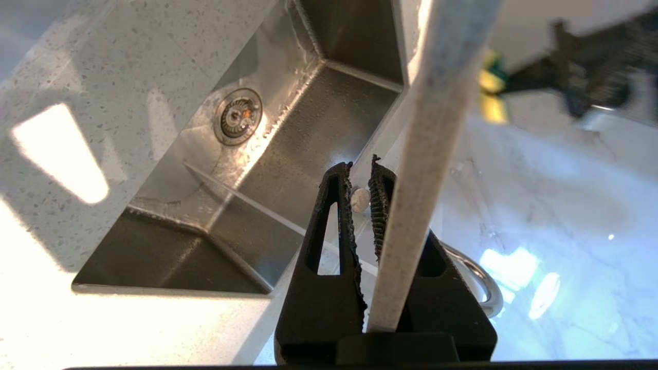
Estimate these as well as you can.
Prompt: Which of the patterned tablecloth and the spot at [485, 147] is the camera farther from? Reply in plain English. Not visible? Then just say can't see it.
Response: can't see it

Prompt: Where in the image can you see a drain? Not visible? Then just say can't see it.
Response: [238, 115]

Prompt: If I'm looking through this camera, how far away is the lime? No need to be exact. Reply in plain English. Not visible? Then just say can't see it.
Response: can't see it

